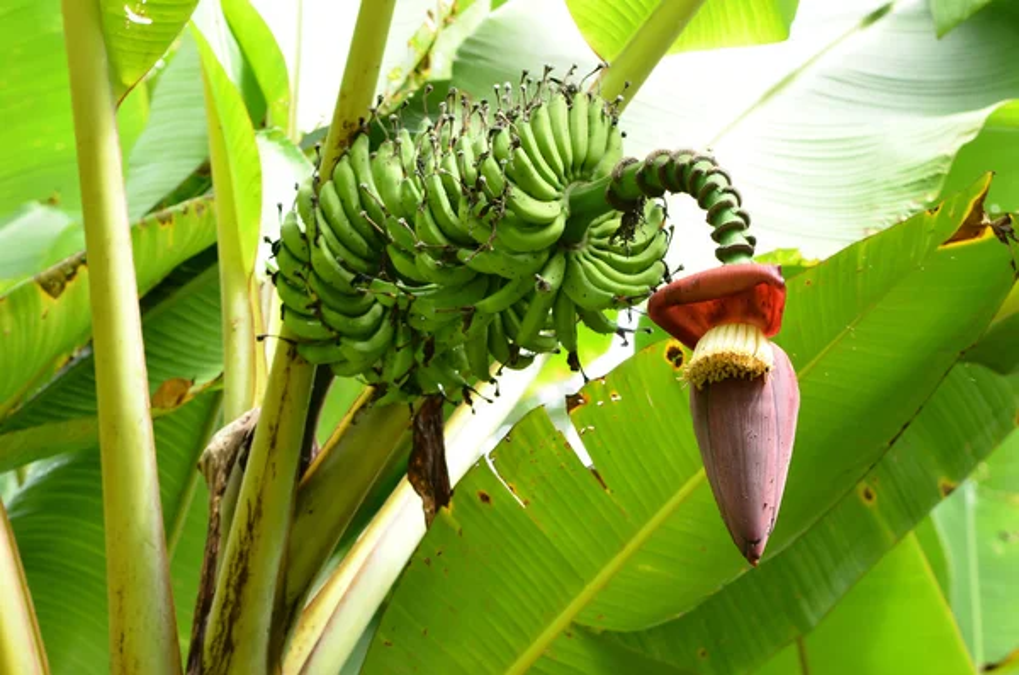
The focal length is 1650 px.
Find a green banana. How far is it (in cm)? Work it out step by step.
Pixel: (542, 301)
Edges: (523, 346), (561, 252)
Apparent span = √((561 - 523)² + (346 - 252)²) = 101 px
Physical span ≈ 10.3 cm
Distance from the camera = focal length × physical span / apparent span = 1650 × 10.3 / 101 = 168.3 cm
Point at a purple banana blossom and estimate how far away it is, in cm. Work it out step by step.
Pixel: (736, 390)
Edges: (719, 267), (756, 563)
Apparent span = √((756 - 719)² + (563 - 267)²) = 298 px
Physical span ≈ 25.9 cm
Distance from the camera = focal length × physical span / apparent span = 1650 × 25.9 / 298 = 143.4 cm
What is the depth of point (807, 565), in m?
2.16
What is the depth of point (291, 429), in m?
1.98
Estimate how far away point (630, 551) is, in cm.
204.2
